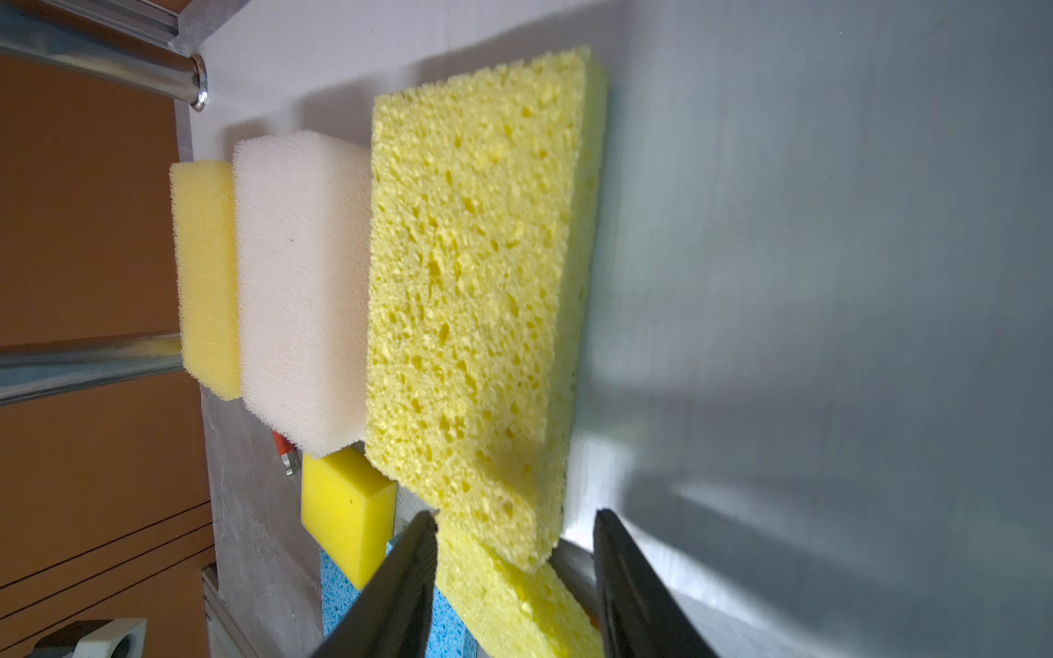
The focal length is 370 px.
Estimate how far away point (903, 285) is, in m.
0.065
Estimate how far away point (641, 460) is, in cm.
9.6
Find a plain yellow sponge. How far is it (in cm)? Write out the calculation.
Location: (204, 273)
Edges: (200, 161), (212, 391)
Apparent span = √((212 − 200)² + (391 − 161)²) = 230 px
Actual span ≈ 11.1 cm
Depth = focal length × actual span / apparent span = 370 × 11.1 / 230 = 17.9 cm
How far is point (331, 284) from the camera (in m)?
0.129
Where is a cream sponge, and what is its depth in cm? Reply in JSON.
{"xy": [302, 285], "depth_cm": 13.2}
